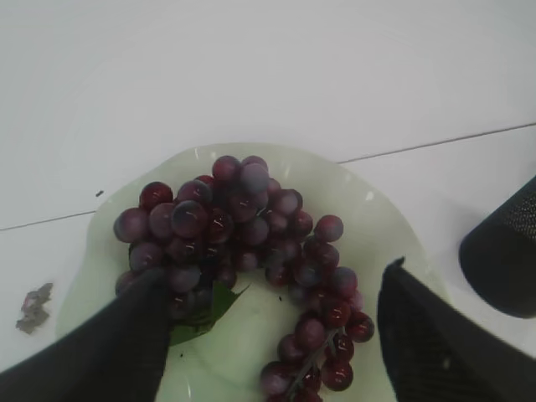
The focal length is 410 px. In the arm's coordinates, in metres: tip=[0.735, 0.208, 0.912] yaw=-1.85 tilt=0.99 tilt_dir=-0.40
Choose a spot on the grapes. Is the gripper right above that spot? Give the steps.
Grapes: pixel (227, 218)
Spot straight below the gripper: (226, 393)
Error right in the image ≈ -0.012 m
Error up in the image ≈ 0.071 m
Image right, in the arm's axes = (cos(yaw), sin(yaw)) = (cos(-1.85), sin(-1.85)) = (-0.276, -0.961)
Image up, in the arm's axes = (-sin(yaw), cos(yaw)) = (0.961, -0.276)
Move = error right × image right + error up × image up = -0.012 × (-0.276, -0.961) + 0.071 × (0.961, -0.276) = (0.072, -0.008) m
Goal = tip + move = (0.735, 0.208) + (0.072, -0.008) = (0.807, 0.200) m
Distance to move = √(0.072² + (-0.008)²) = 0.072 m
Lined up (within 0.02 m)? 0.072 ≥ 0.02, so no
